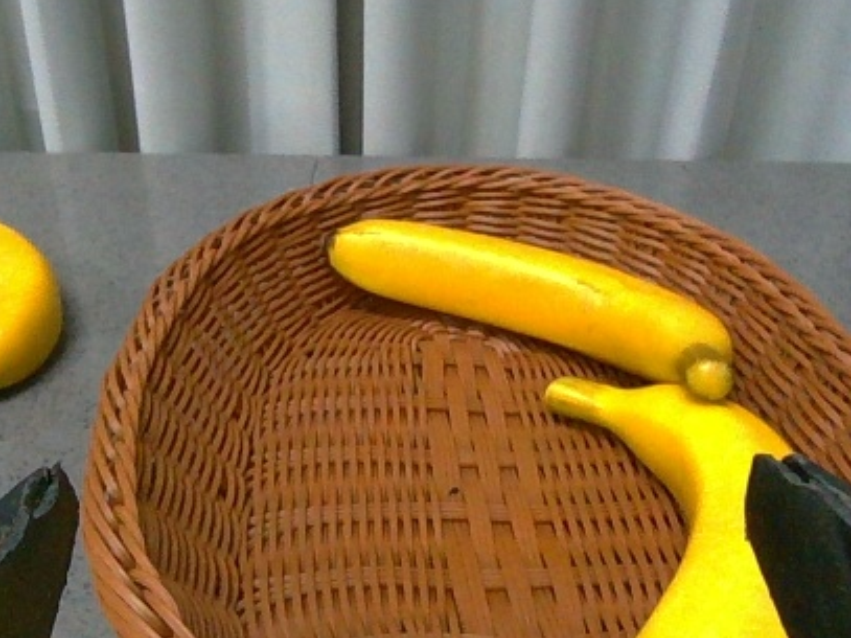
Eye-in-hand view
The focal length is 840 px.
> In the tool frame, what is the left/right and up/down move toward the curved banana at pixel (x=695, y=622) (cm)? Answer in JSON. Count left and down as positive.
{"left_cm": -9.0, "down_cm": 11.2}
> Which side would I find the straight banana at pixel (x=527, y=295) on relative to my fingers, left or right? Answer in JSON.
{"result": "right"}
